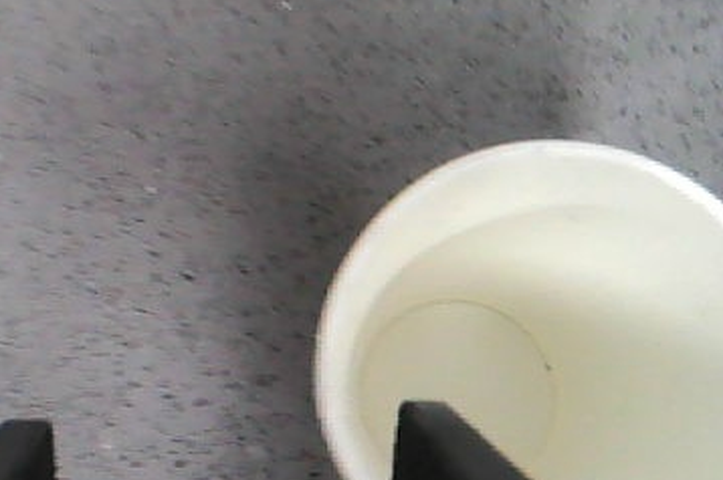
1. Please find the distance between the cup at <566, 360> and the gripper's fingertips.
A) 7 inches
B) 12 inches
C) 4 inches
D) 22 inches
A)
